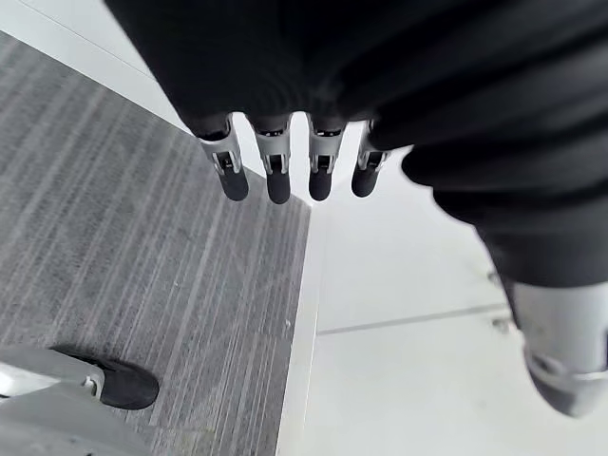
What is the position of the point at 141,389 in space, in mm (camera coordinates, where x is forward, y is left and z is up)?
(512, 309, -285)

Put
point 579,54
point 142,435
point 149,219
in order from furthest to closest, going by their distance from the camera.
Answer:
1. point 149,219
2. point 142,435
3. point 579,54

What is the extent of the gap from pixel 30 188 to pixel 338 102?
68.7 cm

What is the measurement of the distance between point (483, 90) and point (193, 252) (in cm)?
69.0

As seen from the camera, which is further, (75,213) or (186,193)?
(186,193)

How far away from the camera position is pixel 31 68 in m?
0.574

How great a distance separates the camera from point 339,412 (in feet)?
1.744

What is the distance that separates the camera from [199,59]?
66 mm

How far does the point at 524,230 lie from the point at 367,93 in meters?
0.066

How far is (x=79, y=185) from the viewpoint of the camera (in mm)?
569

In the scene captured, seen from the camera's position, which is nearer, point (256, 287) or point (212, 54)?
point (212, 54)

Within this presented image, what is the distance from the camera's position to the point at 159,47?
64 mm

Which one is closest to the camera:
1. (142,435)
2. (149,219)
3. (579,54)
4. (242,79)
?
(579,54)

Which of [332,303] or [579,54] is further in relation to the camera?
[332,303]

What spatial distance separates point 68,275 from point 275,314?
1.424 feet

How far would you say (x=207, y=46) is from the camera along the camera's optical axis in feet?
0.206

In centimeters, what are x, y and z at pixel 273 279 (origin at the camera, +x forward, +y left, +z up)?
(77.3, 10.6, -12.8)

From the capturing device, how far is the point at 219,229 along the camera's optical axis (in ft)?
2.379

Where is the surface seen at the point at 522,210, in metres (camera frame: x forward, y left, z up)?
(0.087, -0.064, 0.007)

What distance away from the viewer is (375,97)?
6.7 cm

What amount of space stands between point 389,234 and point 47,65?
2.644 ft

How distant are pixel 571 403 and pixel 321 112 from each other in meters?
0.161

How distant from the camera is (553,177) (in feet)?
0.253
